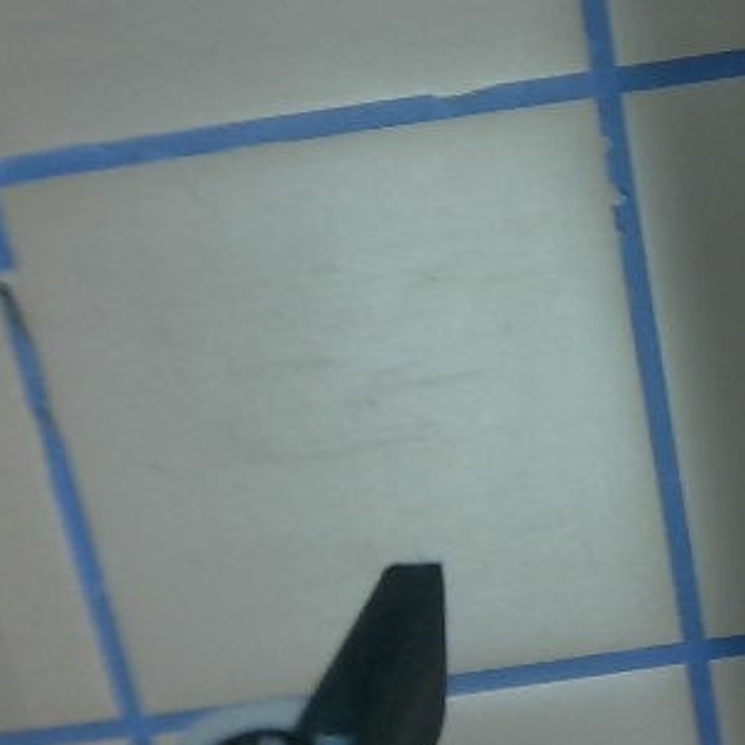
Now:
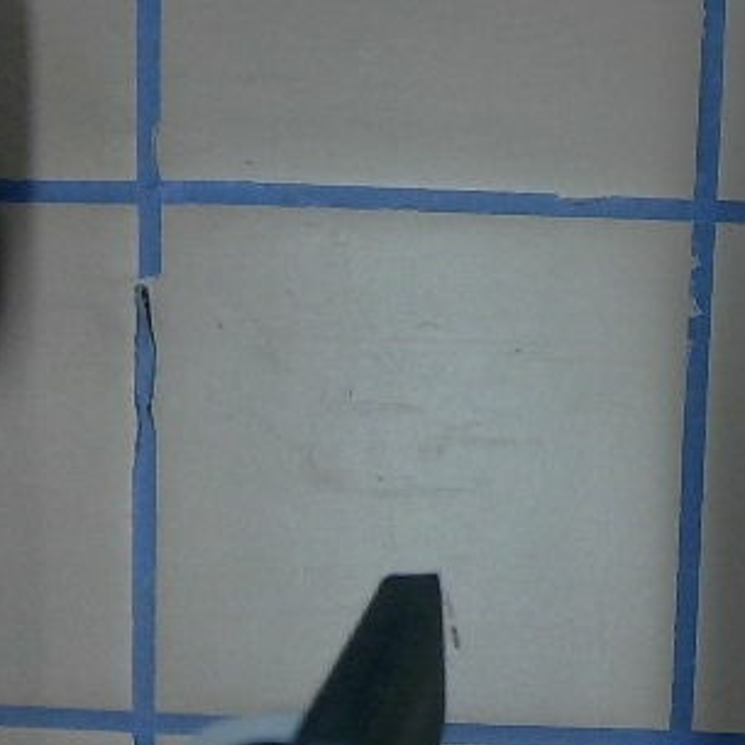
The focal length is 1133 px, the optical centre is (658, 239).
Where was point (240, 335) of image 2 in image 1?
[122, 318]
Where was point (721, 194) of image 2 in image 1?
[621, 59]
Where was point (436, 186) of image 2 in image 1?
[296, 112]
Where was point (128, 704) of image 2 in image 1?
[115, 712]
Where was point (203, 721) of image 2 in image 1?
[196, 716]
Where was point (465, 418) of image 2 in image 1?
[390, 362]
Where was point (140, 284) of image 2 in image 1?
out of view
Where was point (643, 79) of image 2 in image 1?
out of view
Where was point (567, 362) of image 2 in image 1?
[489, 281]
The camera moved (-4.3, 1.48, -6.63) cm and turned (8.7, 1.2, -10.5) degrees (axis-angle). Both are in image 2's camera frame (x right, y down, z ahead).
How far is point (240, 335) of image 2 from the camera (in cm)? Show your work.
Match in image 1: (122, 318)
Lens distortion: small
Corrected for the turn = (122, 318) rotated by (-8.7, -1.2, 10.5) degrees = (62, 390)
Shift in x = 62 - 240 = -178 px
Pixels from centre = 62 - 658 = -596 px
Depth = (focal length · move right - pixels from centre · move ahead) / shift = (1133 · (-4.3) - (-596) · (-6.63)) / (-178) = (-4871.9 - 3951.48) / (-178) = -8823.38 / (-178) = 49.6 cm
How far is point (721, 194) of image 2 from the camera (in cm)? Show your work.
Match in image 1: (621, 59)
Lens distortion: small
Corrected for the turn = (621, 59) rotated by (-8.7, -1.2, 10.5) degrees = (615, 226)
Shift in x = 615 - 721 = -106 px
Pixels from centre = 615 - 658 = -43 px
Depth = (focal length · move right - pixels from centre · move ahead) / shift = (1133 · (-4.3) - (-43) · (-6.63)) / (-106) = (-4871.9 - 285.09) / (-106) = -5156.99 / (-106) = 48.7 cm
